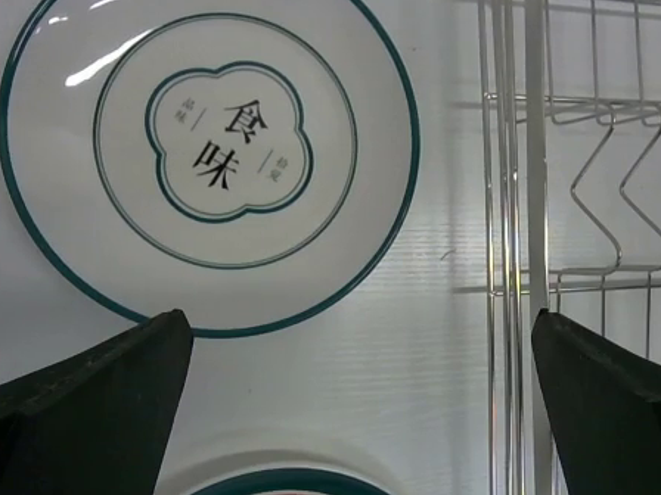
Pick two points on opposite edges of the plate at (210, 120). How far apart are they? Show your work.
Physical size ~ 20.2 cm
Opposite edges: (1, 83), (415, 180)
Apparent size = sqrt((415 - 1)**2 + (180 - 83)**2) = 425 px
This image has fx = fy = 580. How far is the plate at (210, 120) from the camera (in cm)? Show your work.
Distance = focal length * physical size / apparent size = 580 * 20.2 / 425 = 27.6 cm
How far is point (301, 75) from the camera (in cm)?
30.9
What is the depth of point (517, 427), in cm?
34.2
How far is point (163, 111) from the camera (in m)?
0.292
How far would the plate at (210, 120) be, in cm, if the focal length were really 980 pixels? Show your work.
Distance = focal length * physical size / apparent size = 980 * 20.2 / 425 = 46.6 cm
